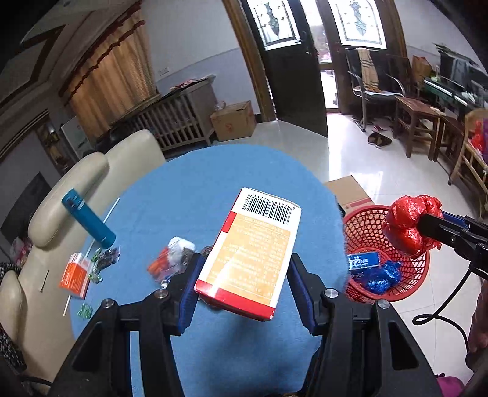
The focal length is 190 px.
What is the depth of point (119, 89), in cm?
214.5
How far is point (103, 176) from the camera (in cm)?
66.9
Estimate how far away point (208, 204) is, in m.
0.470
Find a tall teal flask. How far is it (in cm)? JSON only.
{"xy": [94, 228], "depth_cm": 42.9}
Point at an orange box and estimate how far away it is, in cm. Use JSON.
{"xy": [243, 274], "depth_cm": 9.4}
